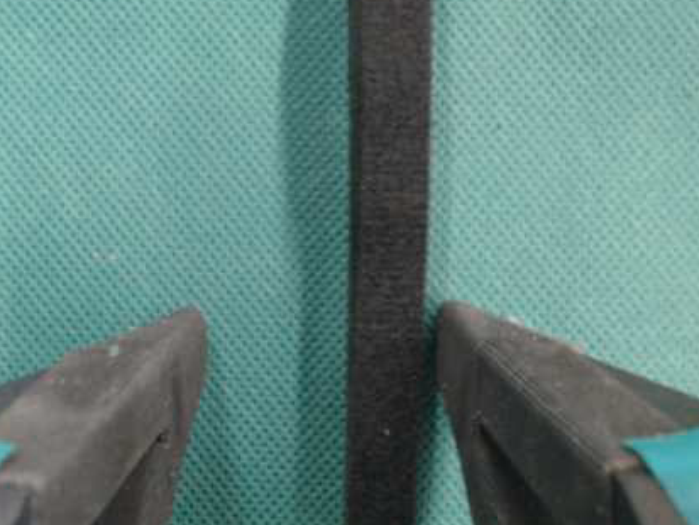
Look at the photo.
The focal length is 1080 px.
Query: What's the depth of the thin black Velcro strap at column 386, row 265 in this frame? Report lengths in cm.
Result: 16.4 cm
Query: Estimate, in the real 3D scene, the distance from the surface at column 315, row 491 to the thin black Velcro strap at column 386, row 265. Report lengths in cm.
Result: 3.6 cm
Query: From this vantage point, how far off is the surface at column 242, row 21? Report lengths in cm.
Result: 15.1 cm
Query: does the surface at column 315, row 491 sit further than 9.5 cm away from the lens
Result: Yes
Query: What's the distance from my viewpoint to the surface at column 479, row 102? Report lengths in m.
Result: 0.169 m
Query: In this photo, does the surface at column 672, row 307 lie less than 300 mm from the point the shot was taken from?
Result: Yes
